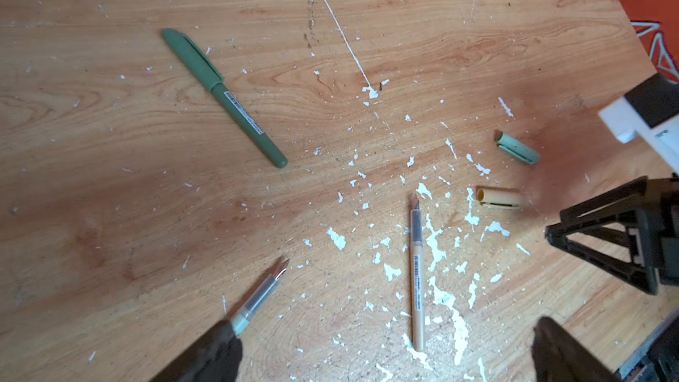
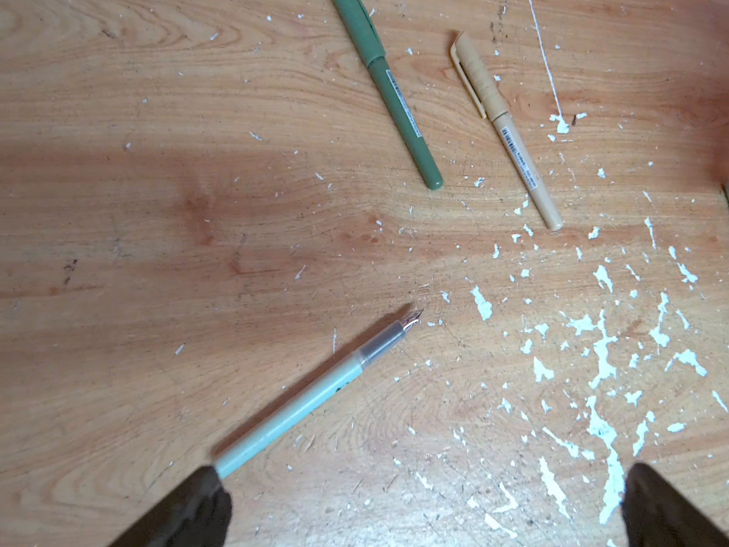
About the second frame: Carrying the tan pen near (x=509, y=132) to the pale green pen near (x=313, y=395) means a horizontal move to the left in the frame.
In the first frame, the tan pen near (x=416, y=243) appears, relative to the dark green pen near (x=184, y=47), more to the right.
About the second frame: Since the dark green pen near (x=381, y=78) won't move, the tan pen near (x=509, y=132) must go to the left in the image to meet it.
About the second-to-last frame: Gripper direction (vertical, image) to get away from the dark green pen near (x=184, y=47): down.
